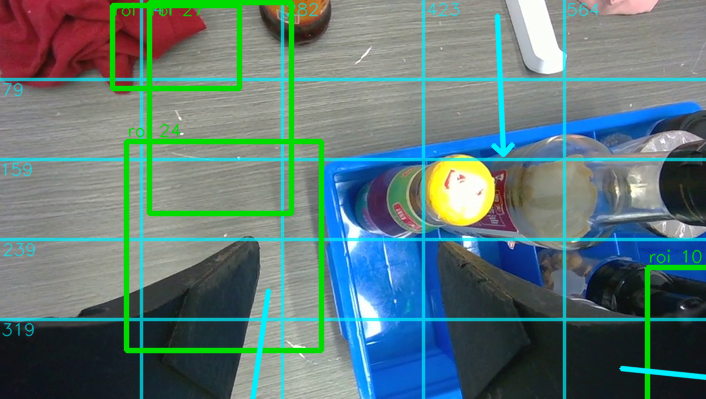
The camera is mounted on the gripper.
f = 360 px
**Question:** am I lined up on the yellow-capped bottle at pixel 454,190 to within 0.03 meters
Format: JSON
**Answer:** {"estimate": false}

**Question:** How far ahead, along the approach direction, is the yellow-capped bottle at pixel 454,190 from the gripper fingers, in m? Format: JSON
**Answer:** {"estimate_m": 0.025}

